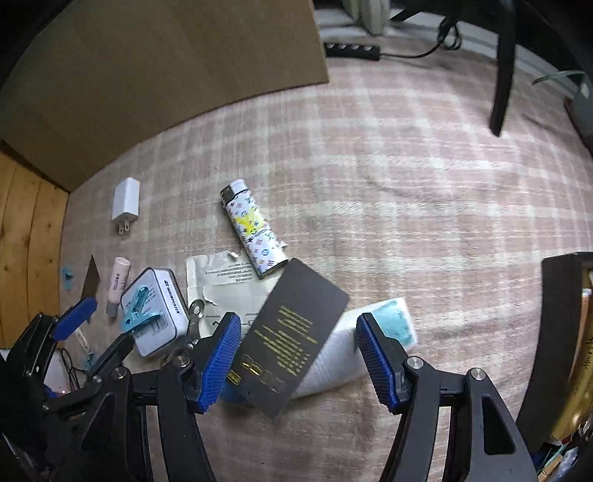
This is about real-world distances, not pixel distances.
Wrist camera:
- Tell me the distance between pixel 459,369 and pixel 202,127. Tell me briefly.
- Roughly 327 mm in a straight line.
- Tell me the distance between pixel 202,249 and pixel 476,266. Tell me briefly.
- Roughly 220 mm in a straight line.
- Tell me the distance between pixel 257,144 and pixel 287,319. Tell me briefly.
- Roughly 149 mm in a straight line.
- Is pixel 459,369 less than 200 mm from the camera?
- yep
